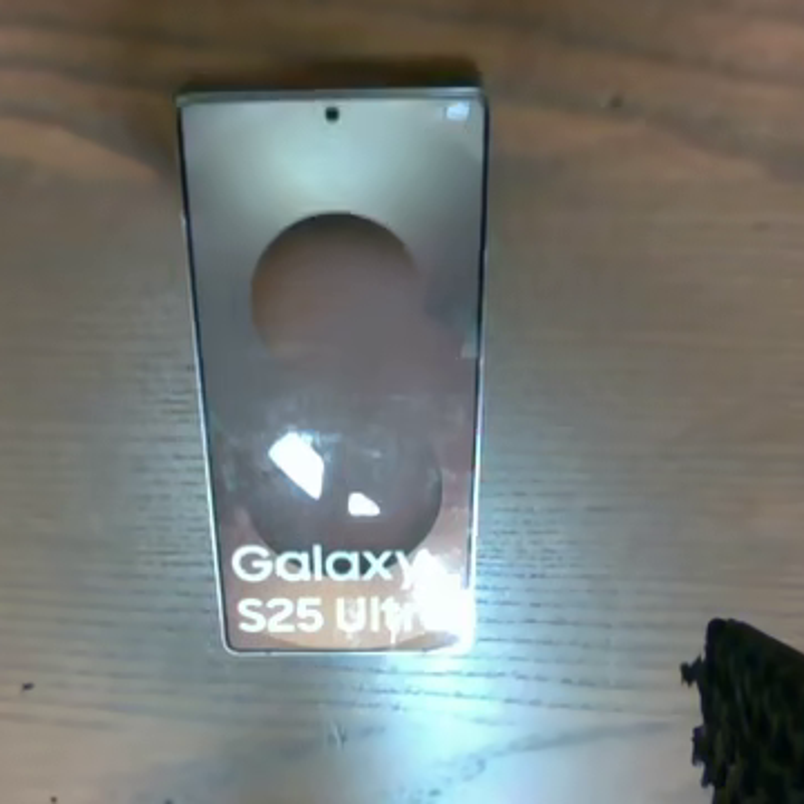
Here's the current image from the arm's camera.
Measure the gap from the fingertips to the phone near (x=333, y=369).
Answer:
Around 11.2 cm.
